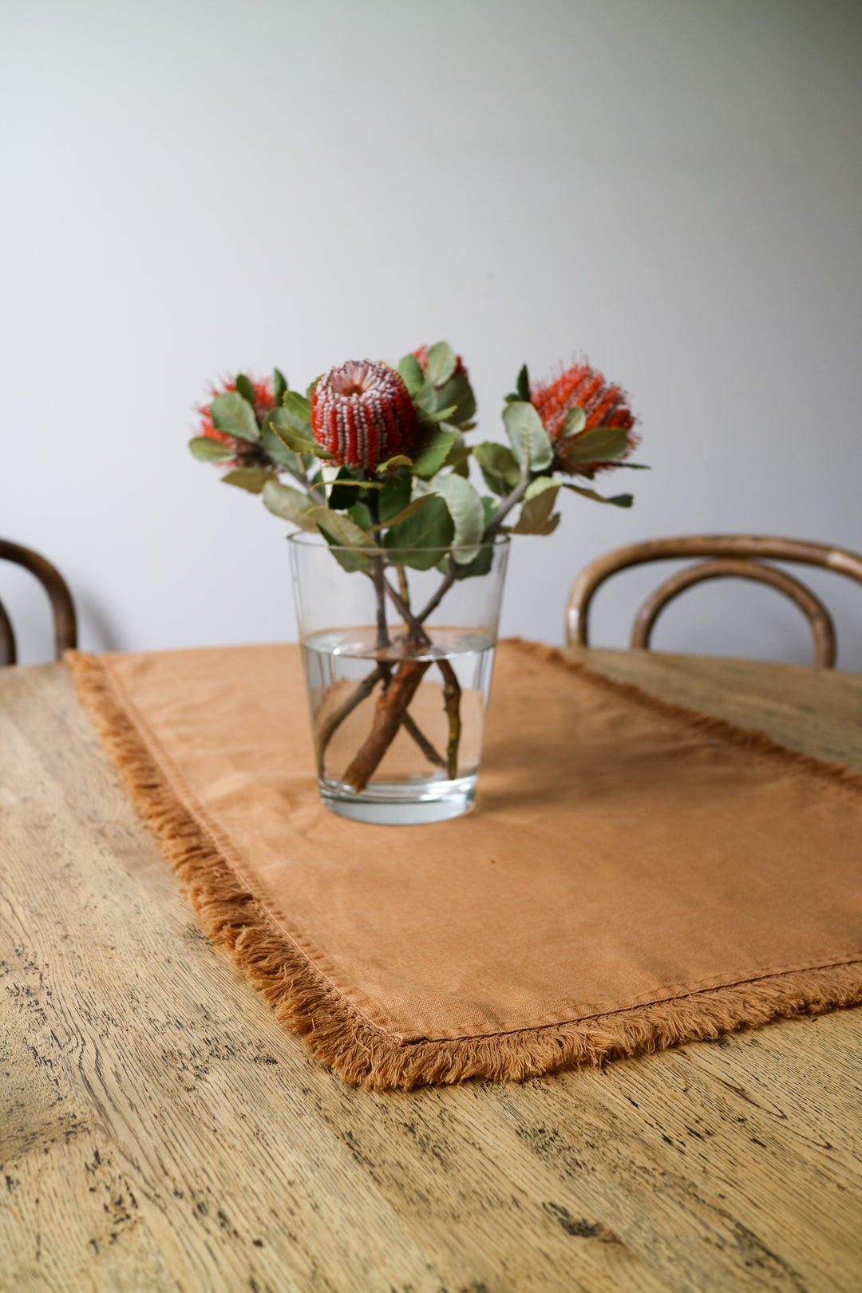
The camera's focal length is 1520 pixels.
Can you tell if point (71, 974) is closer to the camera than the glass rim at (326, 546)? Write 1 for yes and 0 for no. 1
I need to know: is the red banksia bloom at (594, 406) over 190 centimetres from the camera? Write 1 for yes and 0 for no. 0
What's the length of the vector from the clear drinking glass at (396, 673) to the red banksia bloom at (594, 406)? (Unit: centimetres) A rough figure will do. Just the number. 19
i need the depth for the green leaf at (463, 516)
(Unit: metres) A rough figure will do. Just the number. 0.85
